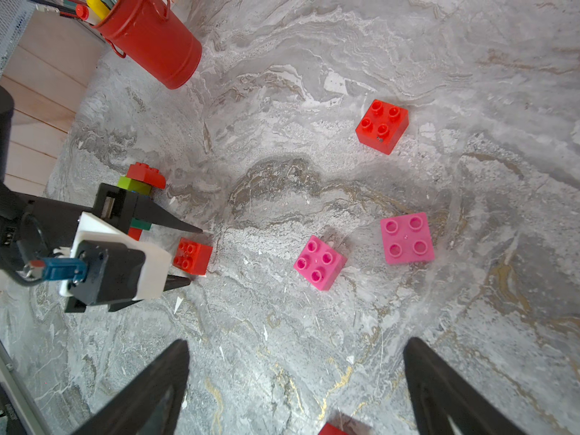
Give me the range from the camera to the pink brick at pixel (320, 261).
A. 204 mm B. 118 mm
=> A
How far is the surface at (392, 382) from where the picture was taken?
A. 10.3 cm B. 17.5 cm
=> B
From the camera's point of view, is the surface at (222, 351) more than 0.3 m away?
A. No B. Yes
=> A
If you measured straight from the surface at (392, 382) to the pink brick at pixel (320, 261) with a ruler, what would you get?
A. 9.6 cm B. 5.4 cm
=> A
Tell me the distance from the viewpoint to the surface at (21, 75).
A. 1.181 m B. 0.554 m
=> B
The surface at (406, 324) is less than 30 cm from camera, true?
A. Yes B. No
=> A
